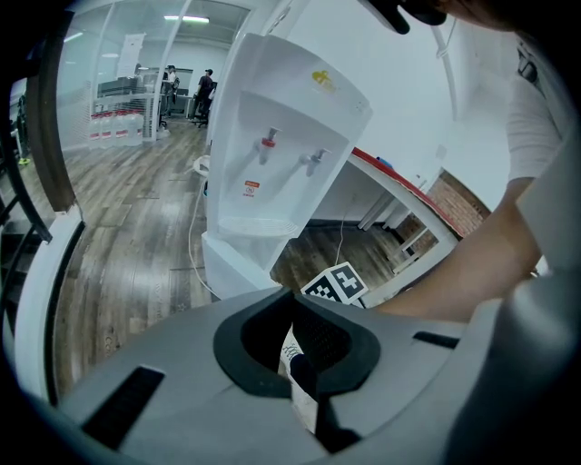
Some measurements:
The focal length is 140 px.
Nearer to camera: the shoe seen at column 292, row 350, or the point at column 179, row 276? Looks like the shoe seen at column 292, row 350.
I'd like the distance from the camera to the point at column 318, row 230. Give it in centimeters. Somewhere near 124.3 centimeters.
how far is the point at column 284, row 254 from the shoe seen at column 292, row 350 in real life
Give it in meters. 0.558 meters
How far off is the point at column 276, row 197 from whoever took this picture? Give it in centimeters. Looks like 35.5 centimeters.
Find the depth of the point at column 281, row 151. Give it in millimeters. It's roughly 265 millimeters from the lens.
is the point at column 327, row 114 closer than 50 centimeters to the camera yes
